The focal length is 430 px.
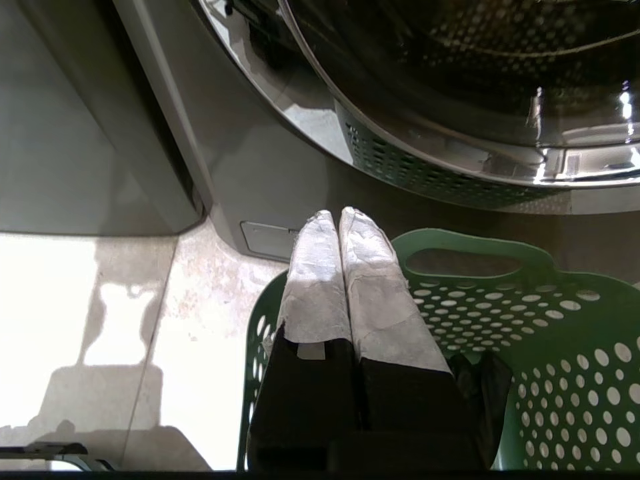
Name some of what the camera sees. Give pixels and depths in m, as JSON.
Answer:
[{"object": "basket", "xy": [573, 334], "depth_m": 0.491}]

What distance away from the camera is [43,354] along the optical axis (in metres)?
0.65

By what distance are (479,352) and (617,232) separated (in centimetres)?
24.5

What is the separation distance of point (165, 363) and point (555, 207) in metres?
0.56

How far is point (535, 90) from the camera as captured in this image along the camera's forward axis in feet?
1.03

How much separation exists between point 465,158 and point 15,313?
0.71 meters

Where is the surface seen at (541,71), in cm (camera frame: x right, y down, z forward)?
(15.2, -11.6, 30.2)

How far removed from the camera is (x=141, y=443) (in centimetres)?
60.3

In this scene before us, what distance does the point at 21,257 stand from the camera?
0.71m

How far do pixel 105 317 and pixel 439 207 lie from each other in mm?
540

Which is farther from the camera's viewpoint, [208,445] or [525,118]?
[208,445]

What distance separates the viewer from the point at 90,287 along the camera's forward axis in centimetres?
69.7

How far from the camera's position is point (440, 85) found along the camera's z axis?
1.045 feet

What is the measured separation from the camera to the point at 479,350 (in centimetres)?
63.2

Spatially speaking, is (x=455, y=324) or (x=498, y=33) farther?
(x=455, y=324)

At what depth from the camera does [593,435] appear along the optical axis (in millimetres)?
483

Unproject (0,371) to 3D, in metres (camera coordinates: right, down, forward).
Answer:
(-0.491, 0.202, 0.637)
